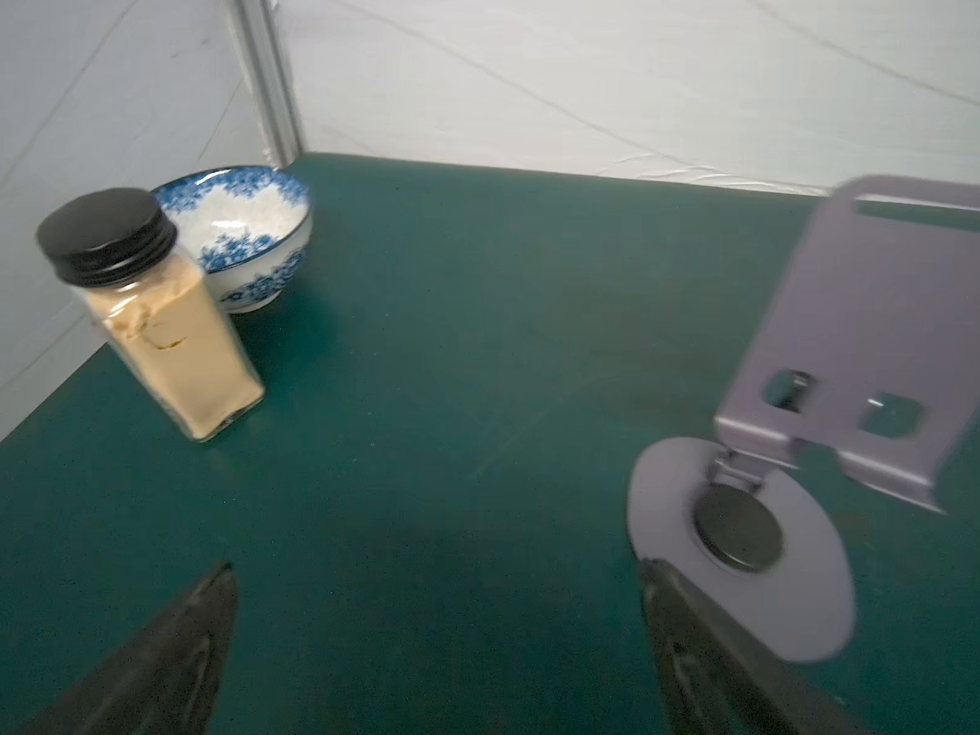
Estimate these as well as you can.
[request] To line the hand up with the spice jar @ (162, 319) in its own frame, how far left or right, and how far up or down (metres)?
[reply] It's 0.111 m to the left and 0.023 m up.
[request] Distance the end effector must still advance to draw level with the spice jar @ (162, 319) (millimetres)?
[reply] That'd be 97 mm.
